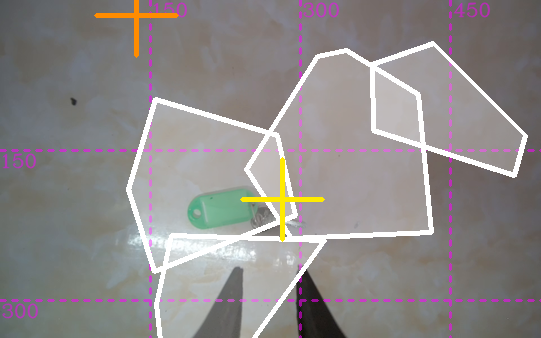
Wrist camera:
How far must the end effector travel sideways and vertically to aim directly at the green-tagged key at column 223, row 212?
3.0cm left; 0.4cm up
